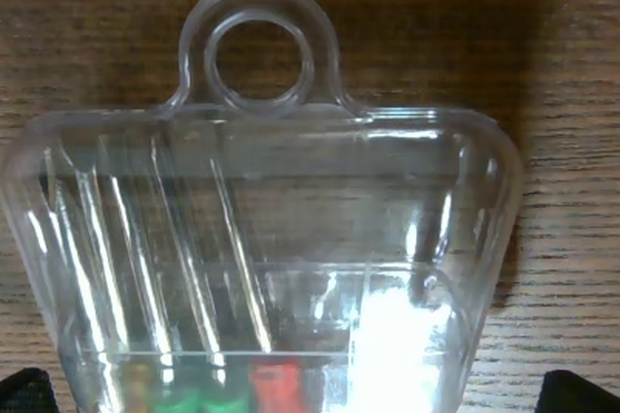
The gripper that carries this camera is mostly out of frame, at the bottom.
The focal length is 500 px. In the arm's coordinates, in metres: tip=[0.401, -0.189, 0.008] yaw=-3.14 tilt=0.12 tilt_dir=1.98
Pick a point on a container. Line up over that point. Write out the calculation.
Container: at (261, 238)
Spot straight below the gripper: (290, 363)
Offset right in the picture ≈ -0.005 m
Offset up in the picture ≈ 0.028 m
Picture right, in the arm's axes = (cos(yaw), sin(yaw)) = (cos(-3.14), sin(-3.14)) = (-1.000, -0.002)
Picture up, in the arm's axes = (-sin(yaw), cos(yaw)) = (0.002, -1.000)
Move = offset right × picture right + offset up × picture up = -0.005 × (-1.000, -0.002) + 0.028 × (0.002, -1.000) = (0.005, -0.028) m
Goal = tip + move = (0.401, -0.189) + (0.005, -0.028) = (0.406, -0.217) m
Distance to move = √(0.005² + (-0.028)²) = 0.028 m
Lined up to begin with (within 0.02 m)? 0.028 ≥ 0.02, so no
